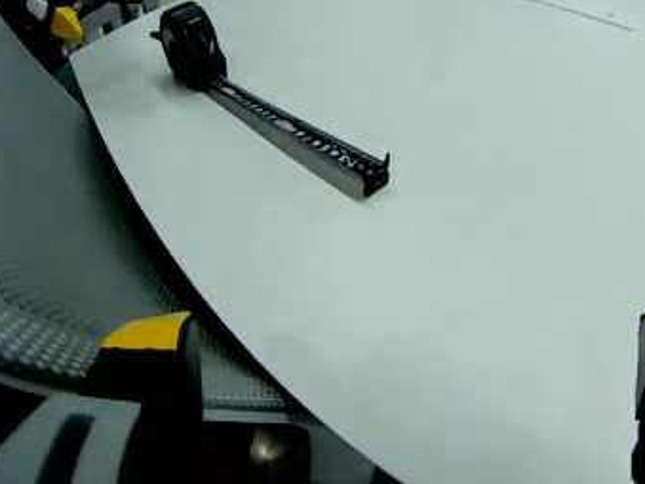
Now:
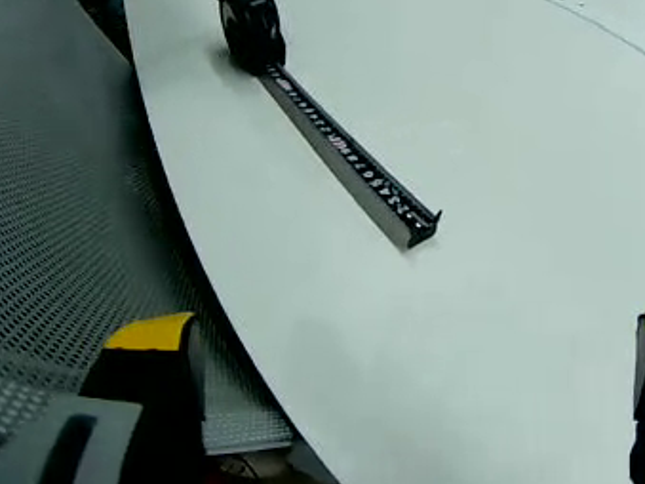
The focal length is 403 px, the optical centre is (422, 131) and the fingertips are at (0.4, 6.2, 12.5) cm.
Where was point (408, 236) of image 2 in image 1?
[362, 186]
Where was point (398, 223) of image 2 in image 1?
[352, 177]
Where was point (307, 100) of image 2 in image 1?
[251, 98]
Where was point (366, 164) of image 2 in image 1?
[313, 136]
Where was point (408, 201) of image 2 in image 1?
[356, 155]
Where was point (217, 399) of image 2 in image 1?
[216, 387]
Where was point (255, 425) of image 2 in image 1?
[256, 402]
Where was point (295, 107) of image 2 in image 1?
[241, 107]
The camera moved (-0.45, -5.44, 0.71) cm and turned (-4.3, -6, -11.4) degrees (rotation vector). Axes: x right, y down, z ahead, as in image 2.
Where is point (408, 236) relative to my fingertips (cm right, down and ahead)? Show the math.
Same point in image 1: (362, 186)
Lens distortion: small
Corrected for the turn = (362, 186) rotated by (4.3, 6, 11.4) degrees = (398, 147)
Disparity in y = 147 - 236 = -89 px
Pixels from centre = 147 - 131 = 16 px
Depth = (focal length * move down - pixels from centre * move ahead) / disparity = (403 * (-5.44) - 16 * 0.71) / (-89) = (-2192.32 - 11.36) / (-89) = -2203.68 / (-89) = 24.8 cm
Right of the camera: about -0.9 cm
Down from the camera: about 6.6 cm
Offset = (right, down, depth) - fingertips = (-0.9, 6.6, 24.8) - (0.4, 6.2, 12.5) = (-1.3, 0.4, 12.3) cm
Would closing now pinch that exact spot? no
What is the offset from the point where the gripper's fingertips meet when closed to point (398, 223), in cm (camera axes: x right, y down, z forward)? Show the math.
Same point in image 1: (352, 177)
Lens distortion: small
Corrected for the turn = (352, 177) rotated by (4.3, 6, 11.4) degrees = (390, 136)
Disparity in y = 136 - 223 = -87 px
Pixels from centre = 136 - 131 = 5 px
Depth = (focal length * move down - pixels from centre * move ahead) / disparity = (403 * (-5.44) - 5 * 0.71) / (-87) = (-2192.32 - 3.55) / (-87) = -2195.87 / (-87) = 25.2 cm
Right of the camera = (x - centre x) * depth / focal length = (398 - 422) * 25.2 / 403 = -1.5 cm
Down from the camera = (y - centre y) * depth / focal length = (223 - 131) * 25.2 / 403 = 5.8 cm
Offset = (right, down, depth) - fingertips = (-1.5, 5.8, 25.2) - (0.4, 6.2, 12.5) = (-1.9, -0.4, 12.7) cm
Would closing now pinch that exact spot? no
